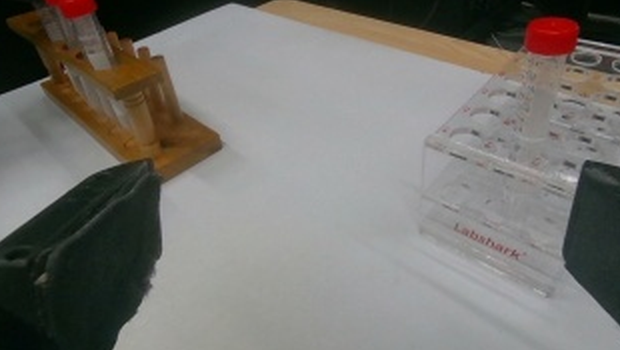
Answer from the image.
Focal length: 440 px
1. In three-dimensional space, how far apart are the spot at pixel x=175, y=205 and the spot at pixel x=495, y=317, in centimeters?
21.7 centimeters.
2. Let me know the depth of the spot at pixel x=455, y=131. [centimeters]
22.9 centimeters.
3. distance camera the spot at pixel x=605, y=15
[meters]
1.834 meters.
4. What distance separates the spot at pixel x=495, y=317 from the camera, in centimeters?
22.4 centimeters.
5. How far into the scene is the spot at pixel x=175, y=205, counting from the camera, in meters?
0.314 meters.
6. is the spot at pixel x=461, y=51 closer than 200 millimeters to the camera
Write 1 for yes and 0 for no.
0
